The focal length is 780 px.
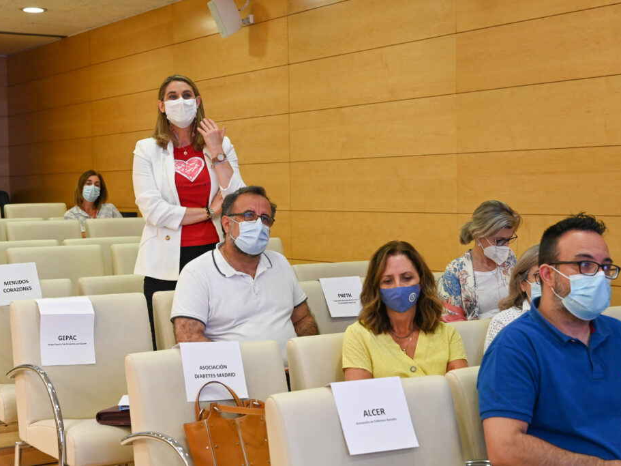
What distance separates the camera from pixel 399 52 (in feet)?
20.1

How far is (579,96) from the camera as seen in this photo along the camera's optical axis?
192 inches

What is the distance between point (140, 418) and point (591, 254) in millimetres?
1425

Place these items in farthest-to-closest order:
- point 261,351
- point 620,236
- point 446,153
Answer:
point 446,153
point 620,236
point 261,351

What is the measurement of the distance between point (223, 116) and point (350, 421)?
6.50m

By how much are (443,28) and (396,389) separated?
4.25 meters

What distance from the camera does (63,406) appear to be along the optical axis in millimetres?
3165

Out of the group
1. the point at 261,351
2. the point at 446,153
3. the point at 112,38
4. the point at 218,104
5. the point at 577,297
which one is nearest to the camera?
the point at 577,297

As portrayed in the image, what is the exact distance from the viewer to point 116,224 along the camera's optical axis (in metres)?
6.58

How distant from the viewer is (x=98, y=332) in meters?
3.24

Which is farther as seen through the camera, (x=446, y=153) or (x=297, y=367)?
(x=446, y=153)

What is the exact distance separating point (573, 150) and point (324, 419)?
3534 millimetres

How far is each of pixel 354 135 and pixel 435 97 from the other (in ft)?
3.01

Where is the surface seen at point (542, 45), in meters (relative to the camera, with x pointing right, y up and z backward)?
(1.51, 1.21, -5.08)

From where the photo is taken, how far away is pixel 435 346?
2754mm

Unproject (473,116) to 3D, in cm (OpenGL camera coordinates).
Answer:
(116, 83, -558)

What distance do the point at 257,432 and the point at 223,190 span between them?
1575 mm

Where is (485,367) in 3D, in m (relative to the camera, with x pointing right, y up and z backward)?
(0.47, -0.37, -2.13)

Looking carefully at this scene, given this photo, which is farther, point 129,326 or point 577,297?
point 129,326

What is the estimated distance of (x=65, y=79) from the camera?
1126cm

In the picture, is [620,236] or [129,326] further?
[620,236]

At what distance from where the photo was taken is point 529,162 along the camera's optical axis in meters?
5.18

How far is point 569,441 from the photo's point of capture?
6.88 feet
